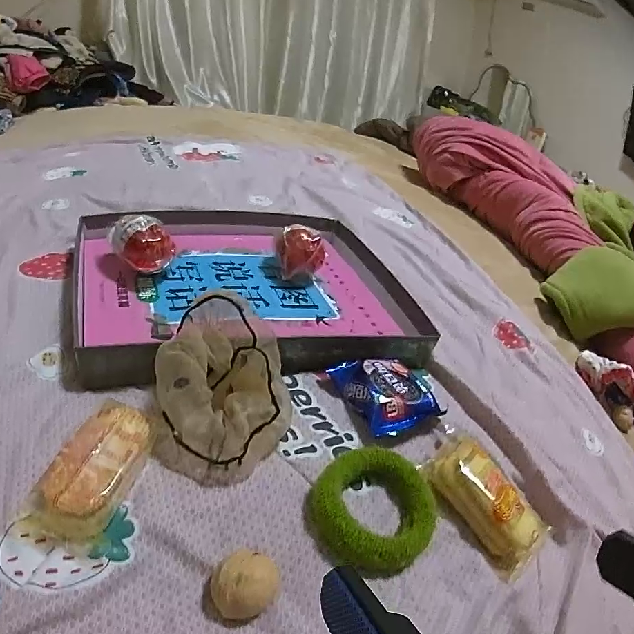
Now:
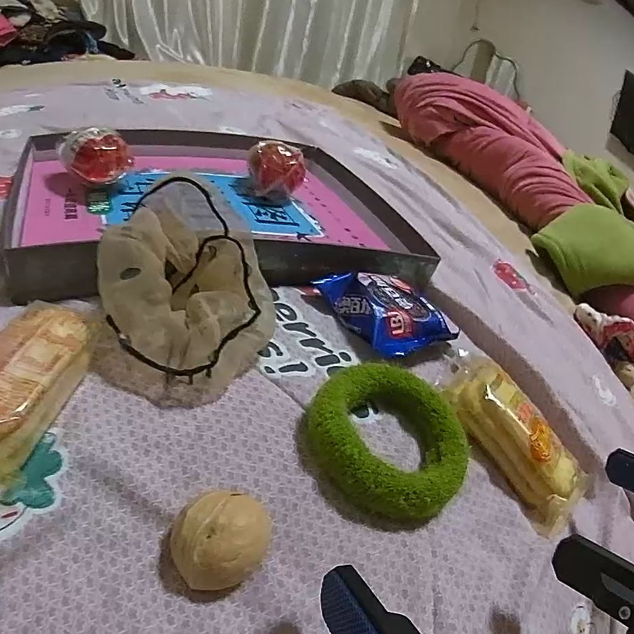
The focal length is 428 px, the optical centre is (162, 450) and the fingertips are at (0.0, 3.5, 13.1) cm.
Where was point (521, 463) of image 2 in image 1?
[485, 523]
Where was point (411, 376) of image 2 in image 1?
[397, 457]
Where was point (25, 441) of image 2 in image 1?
[108, 513]
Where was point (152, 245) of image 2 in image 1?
[197, 357]
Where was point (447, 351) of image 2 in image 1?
[437, 425]
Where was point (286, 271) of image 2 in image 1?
[305, 357]
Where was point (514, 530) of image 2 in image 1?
[477, 576]
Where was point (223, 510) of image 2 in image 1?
[247, 566]
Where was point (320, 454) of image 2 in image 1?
[320, 522]
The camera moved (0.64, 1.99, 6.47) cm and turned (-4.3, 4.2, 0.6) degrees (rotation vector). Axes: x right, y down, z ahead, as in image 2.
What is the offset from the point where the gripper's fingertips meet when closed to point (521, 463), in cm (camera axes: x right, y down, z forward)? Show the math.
In image 1: (485, 523)
Lens distortion: too large to triangulate
Depth by eye ≈ 15.1 cm
Right of the camera ≈ 17.2 cm
Down from the camera ≈ 0.7 cm
From the fingertips = (right, down, depth) - fingertips = (17.2, 0.7, 15.1) - (0.0, 3.5, 13.1) = (17.2, -2.8, 2.0) cm
Between the fingers? no
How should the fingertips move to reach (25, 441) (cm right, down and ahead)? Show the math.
In image 1: (108, 513)
Lens distortion: small
With the camera's turn undone = (108, 513) rotated by (4.3, -4.2, -0.6) degrees = (77, 482)
Disparity in x = 77 - 25 = 52 px
Pixels from centre = 77 - 162 = -85 px
Depth = (focal length · move right - pixels from centre · move ahead) / disparity = (428 · 0.64 - (-85) · 6.47) / 52 = (273.92 - (-549.95)) / 52 = 823.87 / 52 = 15.8 cm
Right of the camera = (x - centre x) · depth / focal length = (25 - 162) · 15.8 / 428 = -5.1 cm
Down from the camera = (y - centre y) · depth / focal length = (441 - 450) · 15.8 / 428 = -0.3 cm
From the fingertips = (right, down, depth) - fingertips = (-5.1, -0.3, 15.8) - (0.0, 3.5, 13.1) = (-5.1, -3.8, 2.7) cm
Between the fingers? no
